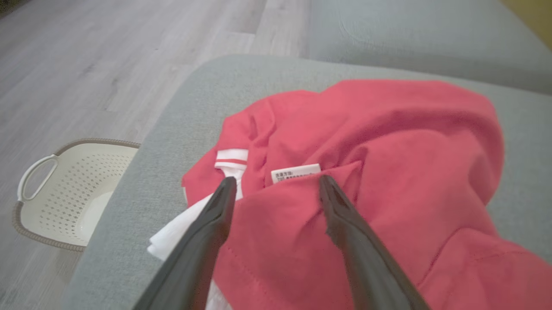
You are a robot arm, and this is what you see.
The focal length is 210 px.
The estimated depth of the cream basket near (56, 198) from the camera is 18.3in.
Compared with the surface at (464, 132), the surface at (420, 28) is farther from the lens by 12.5in.
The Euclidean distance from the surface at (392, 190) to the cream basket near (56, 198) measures 26.6in.
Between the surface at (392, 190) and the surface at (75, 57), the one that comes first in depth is the surface at (392, 190).
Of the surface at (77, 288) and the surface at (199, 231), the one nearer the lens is the surface at (199, 231).
